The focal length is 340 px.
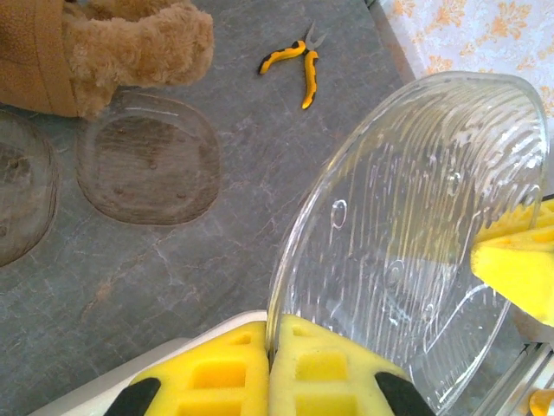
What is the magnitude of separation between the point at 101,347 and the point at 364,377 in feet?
1.01

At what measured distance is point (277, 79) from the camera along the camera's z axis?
47.4cm

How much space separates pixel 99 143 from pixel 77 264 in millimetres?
122

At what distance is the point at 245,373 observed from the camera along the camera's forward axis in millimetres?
70

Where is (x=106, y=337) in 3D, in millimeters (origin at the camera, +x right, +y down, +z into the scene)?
(-149, 116, 304)

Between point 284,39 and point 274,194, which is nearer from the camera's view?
point 274,194

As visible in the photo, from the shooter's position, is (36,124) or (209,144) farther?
(209,144)

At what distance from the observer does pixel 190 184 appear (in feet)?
1.24

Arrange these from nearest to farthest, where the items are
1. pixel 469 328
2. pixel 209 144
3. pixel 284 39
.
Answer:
1. pixel 469 328
2. pixel 209 144
3. pixel 284 39

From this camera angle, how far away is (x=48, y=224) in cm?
30.5

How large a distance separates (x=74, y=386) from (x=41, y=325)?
0.06 metres

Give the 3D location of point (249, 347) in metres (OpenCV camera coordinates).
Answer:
(-0.005, 0.030, 0.073)

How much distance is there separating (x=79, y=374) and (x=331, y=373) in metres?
0.30

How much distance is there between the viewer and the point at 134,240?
336 mm

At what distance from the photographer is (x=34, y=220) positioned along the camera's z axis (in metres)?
0.30

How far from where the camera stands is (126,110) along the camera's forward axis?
36.5 centimetres

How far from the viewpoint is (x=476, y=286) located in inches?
6.53
